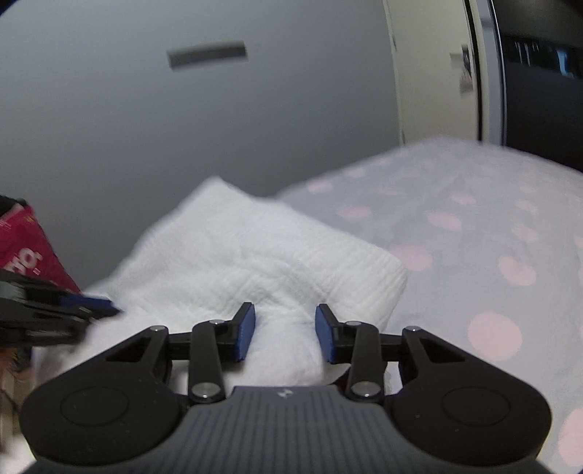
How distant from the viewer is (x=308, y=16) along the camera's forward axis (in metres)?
1.243

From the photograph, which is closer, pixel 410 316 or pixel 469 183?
pixel 410 316

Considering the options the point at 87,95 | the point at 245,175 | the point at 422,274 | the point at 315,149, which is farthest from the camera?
the point at 315,149

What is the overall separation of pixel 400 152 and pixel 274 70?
0.877m

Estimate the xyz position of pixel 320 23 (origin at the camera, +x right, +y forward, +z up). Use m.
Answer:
(0.210, 1.312, 1.426)

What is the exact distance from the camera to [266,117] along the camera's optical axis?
1.390 m

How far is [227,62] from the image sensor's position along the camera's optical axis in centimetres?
113.2

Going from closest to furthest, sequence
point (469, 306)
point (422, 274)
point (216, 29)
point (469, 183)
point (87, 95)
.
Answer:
point (469, 306), point (422, 274), point (469, 183), point (87, 95), point (216, 29)

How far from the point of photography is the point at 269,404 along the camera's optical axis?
0.173ft

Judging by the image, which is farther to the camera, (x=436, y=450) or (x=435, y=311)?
(x=435, y=311)

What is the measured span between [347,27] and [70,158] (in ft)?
6.179

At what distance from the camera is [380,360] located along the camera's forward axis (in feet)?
0.232

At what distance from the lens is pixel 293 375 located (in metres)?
0.110

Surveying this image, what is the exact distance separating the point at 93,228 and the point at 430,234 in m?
1.330

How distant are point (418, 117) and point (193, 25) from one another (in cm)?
184.8

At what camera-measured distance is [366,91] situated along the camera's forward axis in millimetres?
1762

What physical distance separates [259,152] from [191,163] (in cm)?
39.8

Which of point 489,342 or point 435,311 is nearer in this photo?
point 489,342

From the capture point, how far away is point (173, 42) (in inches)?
36.85

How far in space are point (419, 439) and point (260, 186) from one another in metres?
1.578

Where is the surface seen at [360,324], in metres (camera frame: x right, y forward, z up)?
(0.028, 0.098, -0.030)

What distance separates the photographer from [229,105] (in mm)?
1240

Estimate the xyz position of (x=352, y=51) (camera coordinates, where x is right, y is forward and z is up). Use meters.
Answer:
(0.462, 1.546, 1.384)
